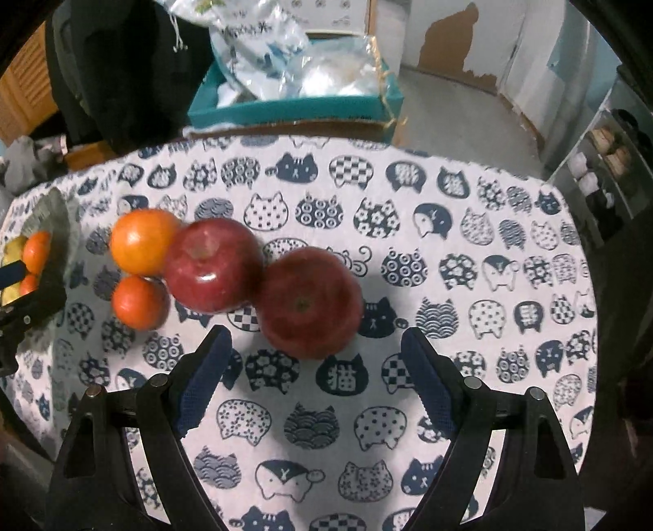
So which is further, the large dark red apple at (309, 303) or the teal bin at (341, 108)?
The teal bin.
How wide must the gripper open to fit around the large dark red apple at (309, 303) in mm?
63 millimetres.
